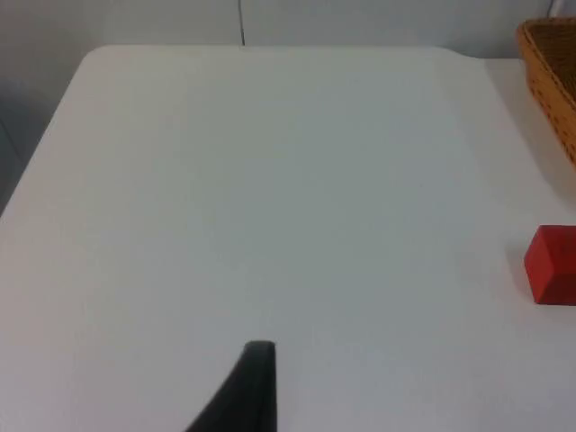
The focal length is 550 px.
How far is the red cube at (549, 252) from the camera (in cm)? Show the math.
Physical span ≈ 6.6 cm
Endpoints: (549, 225), (549, 303)
Span in the image = 303 - 225 = 78 px
Distance from the camera = focal length × physical span / span in the image = 550 × 6.6 / 78 = 46.5 cm
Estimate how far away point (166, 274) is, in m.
0.50
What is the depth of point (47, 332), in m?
0.46
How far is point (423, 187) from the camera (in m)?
0.57
